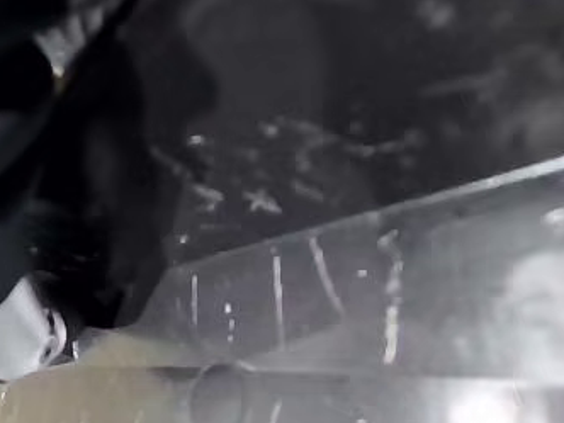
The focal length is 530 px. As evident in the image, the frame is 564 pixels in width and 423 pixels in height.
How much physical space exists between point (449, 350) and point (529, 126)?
0.029 meters

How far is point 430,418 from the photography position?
0.065m

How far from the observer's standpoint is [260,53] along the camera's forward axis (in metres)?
0.075

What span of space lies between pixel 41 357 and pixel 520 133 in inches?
3.59

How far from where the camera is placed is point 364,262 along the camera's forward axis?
0.082 meters

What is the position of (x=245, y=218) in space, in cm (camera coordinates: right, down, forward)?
(-0.6, 0.1, 9.4)

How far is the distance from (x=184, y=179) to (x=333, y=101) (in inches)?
1.08

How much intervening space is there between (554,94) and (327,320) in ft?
0.124

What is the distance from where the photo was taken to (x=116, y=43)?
7.7 cm

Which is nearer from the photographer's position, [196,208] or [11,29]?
[11,29]

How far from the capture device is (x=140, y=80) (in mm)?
80

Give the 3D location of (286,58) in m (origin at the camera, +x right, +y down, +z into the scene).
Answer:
(0.000, -0.019, 0.075)

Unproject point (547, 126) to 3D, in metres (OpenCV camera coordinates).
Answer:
(0.030, -0.009, 0.074)

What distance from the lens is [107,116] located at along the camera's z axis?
0.279 ft

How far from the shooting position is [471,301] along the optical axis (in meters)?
0.069

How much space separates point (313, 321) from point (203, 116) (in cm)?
3.5

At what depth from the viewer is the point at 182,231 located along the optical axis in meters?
0.098

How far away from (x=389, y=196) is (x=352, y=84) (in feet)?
0.060

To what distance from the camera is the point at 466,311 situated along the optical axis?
6.9 centimetres

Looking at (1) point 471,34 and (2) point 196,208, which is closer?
(1) point 471,34
